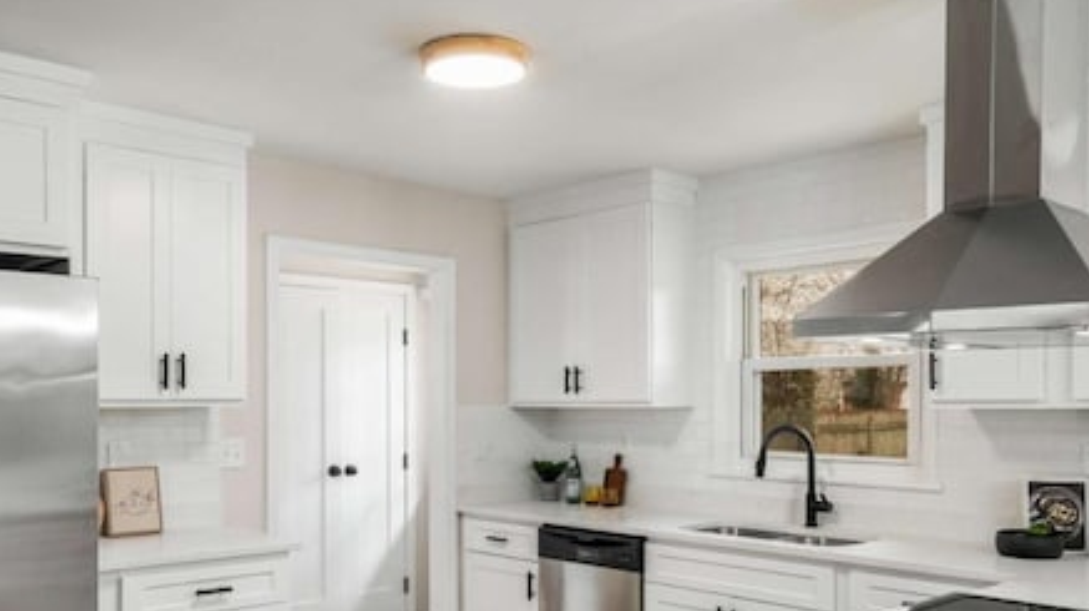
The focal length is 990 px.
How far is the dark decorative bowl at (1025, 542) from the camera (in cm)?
312.7
